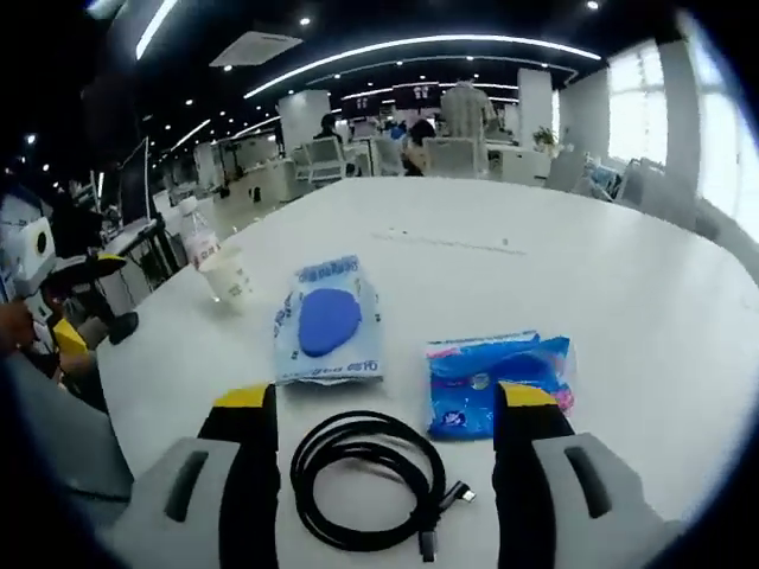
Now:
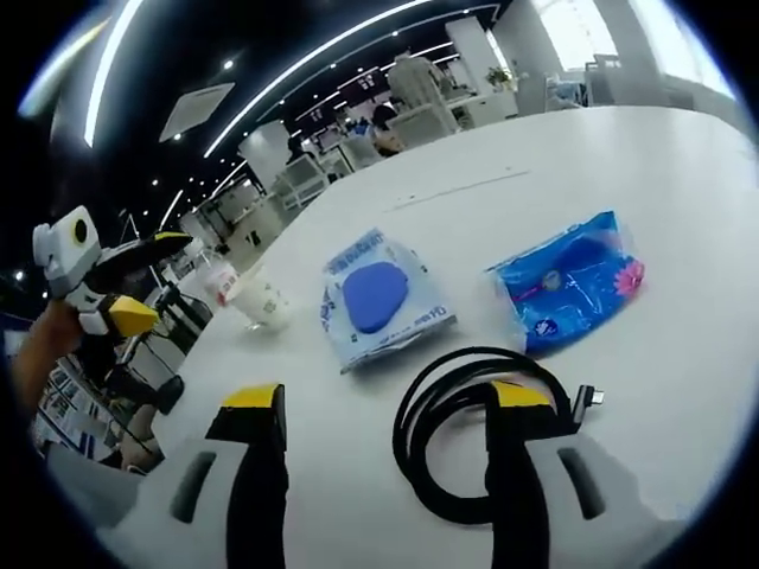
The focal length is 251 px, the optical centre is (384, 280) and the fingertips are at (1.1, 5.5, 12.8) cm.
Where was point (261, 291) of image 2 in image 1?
[232, 273]
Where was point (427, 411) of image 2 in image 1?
[328, 447]
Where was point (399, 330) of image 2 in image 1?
[332, 367]
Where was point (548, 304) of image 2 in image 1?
[467, 399]
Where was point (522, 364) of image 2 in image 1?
[420, 441]
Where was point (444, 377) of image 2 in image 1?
[353, 423]
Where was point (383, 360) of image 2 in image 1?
[312, 386]
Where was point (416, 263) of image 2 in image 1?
[373, 309]
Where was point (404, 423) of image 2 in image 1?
[306, 450]
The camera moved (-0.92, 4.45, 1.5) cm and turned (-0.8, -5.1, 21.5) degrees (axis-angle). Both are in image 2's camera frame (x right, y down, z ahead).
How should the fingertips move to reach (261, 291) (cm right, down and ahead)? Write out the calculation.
Same point in image 1: (232, 273)
Lens distortion: too large to triangulate
Depth by eye ≈ 30.3 cm
Right of the camera ≈ -16.3 cm
Down from the camera ≈ 1.4 cm
From the fingertips = (right, down, depth) - fingertips = (-16.3, 1.4, 30.3) - (1.1, 5.5, 12.8) = (-17.4, -4.1, 17.5) cm
Between the fingers? no
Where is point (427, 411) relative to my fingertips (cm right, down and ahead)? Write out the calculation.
Same point in image 1: (328, 447)
Lens distortion: too large to triangulate
Depth by eye ≈ 14.7 cm
Right of the camera ≈ 2.8 cm
Down from the camera ≈ 8.6 cm
From the fingertips = (right, down, depth) - fingertips = (2.8, 8.6, 14.7) - (1.1, 5.5, 12.8) = (1.7, 3.1, 1.9) cm
Between the fingers? no
